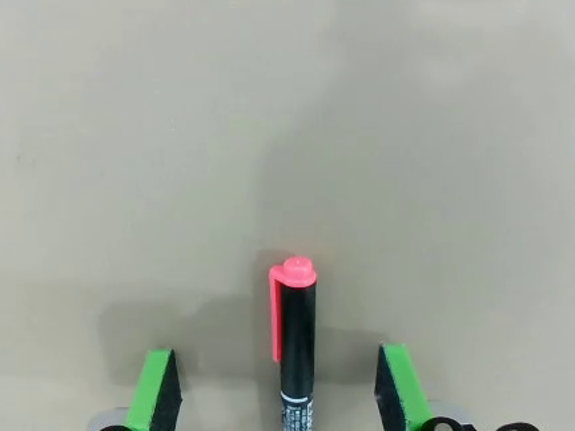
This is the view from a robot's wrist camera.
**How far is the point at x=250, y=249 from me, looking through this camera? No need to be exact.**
6 inches

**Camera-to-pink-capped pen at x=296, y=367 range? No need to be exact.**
6 inches

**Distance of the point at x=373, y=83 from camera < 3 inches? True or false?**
False

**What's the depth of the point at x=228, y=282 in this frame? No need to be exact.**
6 inches

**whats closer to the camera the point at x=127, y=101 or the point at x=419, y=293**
The point at x=127, y=101

